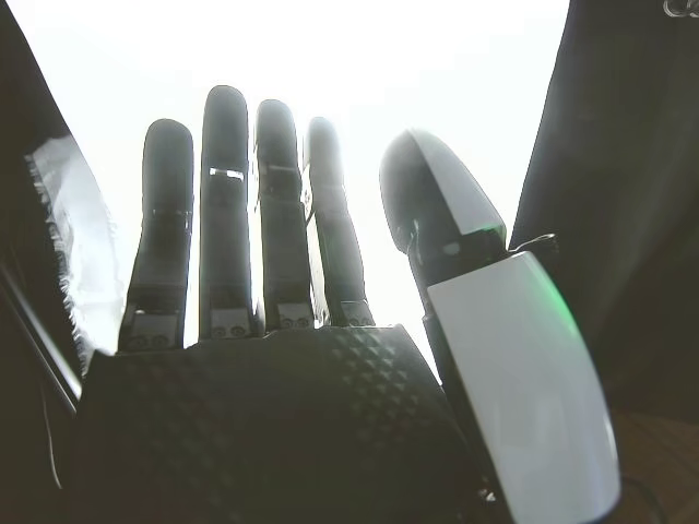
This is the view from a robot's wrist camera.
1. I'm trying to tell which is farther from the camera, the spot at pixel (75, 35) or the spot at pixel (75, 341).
The spot at pixel (75, 341).
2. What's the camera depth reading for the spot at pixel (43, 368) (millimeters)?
420 mm.
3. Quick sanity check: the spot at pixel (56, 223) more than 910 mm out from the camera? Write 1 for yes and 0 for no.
0
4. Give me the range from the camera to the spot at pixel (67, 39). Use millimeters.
It's 260 mm away.
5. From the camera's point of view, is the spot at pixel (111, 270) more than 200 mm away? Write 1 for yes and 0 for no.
1
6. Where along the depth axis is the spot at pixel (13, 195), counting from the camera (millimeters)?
About 355 mm from the camera.
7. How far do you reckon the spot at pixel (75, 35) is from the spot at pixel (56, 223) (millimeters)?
It comes to 213 mm.
